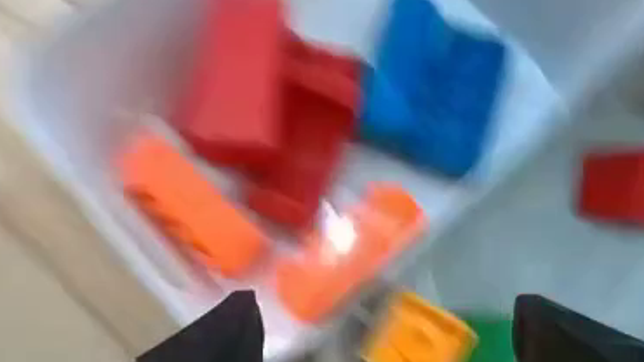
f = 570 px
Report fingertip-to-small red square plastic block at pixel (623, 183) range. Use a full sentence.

The separation between the fingertips and the small red square plastic block at pixel (623, 183) measures 18 cm.

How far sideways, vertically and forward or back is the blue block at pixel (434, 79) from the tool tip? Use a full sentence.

To land the fingertips on the blue block at pixel (434, 79), translate the gripper 3 cm right, 3 cm up and 15 cm forward.

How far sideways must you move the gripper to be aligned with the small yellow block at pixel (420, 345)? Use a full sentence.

Relative to the jaws, the side-to-side position of the small yellow block at pixel (420, 345) is 2 cm right.

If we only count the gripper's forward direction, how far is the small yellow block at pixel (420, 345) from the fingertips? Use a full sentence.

Depth-wise, along the approach, the small yellow block at pixel (420, 345) lies in front of the fingers by 10 cm.

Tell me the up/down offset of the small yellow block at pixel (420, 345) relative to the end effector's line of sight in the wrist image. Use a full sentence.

To line the gripper up with the small yellow block at pixel (420, 345) in its own frame, it must move 7 cm down.

